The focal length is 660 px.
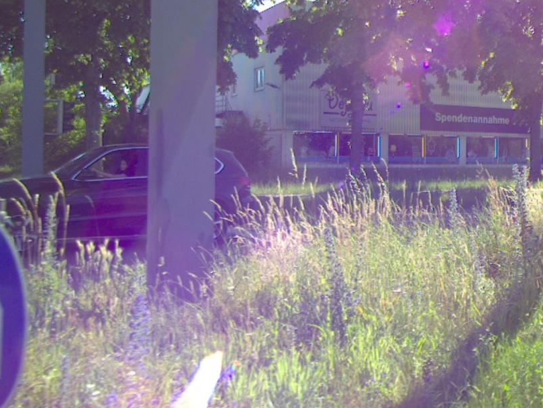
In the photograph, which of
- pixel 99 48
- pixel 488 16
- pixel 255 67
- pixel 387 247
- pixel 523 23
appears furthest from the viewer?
pixel 255 67

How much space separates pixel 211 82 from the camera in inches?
218

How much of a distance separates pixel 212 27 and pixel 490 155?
37.6m

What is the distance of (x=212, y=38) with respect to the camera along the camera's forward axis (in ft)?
17.8

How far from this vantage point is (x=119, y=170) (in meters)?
11.1

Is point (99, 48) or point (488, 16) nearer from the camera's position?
point (99, 48)

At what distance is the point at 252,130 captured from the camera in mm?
31968

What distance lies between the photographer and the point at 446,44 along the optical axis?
24330 millimetres

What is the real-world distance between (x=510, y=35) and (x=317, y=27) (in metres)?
8.52

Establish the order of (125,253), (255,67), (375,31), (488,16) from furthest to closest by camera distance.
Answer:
(255,67) → (375,31) → (488,16) → (125,253)

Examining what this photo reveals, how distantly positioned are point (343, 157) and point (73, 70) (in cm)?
1494

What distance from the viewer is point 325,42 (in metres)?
26.6

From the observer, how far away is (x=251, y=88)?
37.6m

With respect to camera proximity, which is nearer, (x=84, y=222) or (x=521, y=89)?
(x=84, y=222)

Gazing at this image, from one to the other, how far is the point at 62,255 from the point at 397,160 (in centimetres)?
2902

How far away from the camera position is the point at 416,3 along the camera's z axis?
2338 cm

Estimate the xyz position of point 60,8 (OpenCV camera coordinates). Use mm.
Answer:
(-6348, -5769, 20894)

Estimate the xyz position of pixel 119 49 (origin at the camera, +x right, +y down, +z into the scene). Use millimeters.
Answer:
(-5347, -5344, 24281)

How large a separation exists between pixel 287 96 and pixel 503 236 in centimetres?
2951

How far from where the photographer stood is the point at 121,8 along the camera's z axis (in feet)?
63.3

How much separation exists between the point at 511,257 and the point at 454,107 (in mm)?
35017

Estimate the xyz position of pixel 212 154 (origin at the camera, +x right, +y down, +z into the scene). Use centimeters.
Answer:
(-46, -39, 542)

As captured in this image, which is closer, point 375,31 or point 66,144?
point 375,31
